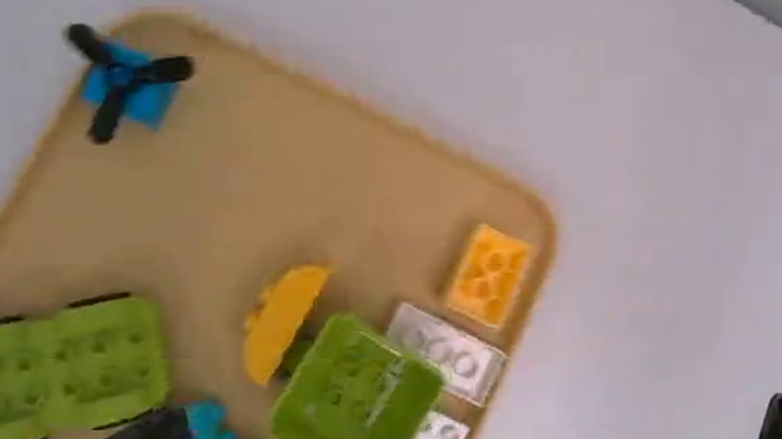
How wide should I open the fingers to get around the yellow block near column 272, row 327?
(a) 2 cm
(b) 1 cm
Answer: (a)
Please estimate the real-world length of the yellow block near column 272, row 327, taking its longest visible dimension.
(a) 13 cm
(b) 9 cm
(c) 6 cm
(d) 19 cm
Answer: (c)
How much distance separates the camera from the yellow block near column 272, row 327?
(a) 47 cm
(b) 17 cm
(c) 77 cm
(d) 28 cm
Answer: (d)
